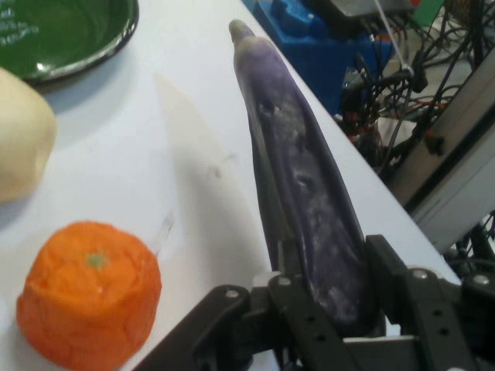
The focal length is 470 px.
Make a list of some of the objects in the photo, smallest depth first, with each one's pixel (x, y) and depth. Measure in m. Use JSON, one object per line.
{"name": "orange fruit", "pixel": [89, 299], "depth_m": 0.189}
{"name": "beige round vegetable", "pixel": [28, 126], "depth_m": 0.233}
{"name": "green plate", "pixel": [42, 41], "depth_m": 0.354}
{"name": "blue plastic bin", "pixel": [322, 59], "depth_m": 0.997}

